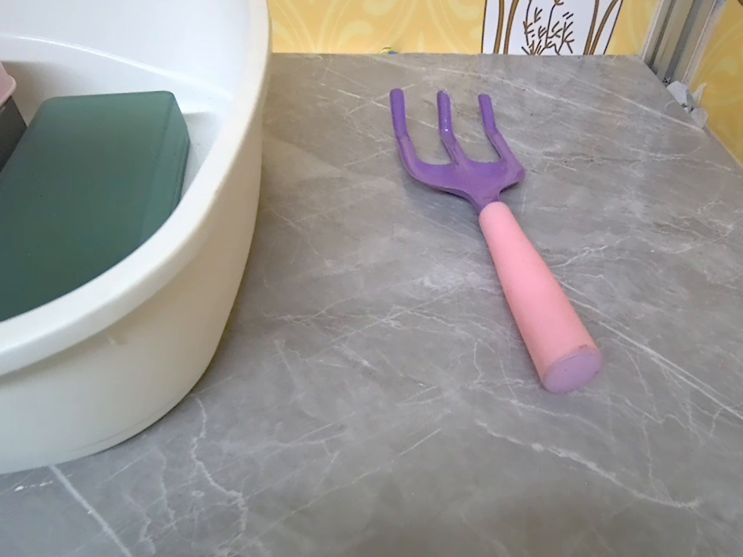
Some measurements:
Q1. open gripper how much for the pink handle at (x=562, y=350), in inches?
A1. Around 0.9 in across.

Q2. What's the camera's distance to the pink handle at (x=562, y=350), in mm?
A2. Roughly 191 mm from the viewpoint.

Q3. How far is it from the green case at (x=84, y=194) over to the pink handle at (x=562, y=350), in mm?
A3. Around 221 mm, point to point.

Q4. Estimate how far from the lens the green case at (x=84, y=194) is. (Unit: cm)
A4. The green case at (x=84, y=194) sits about 21.7 cm away.

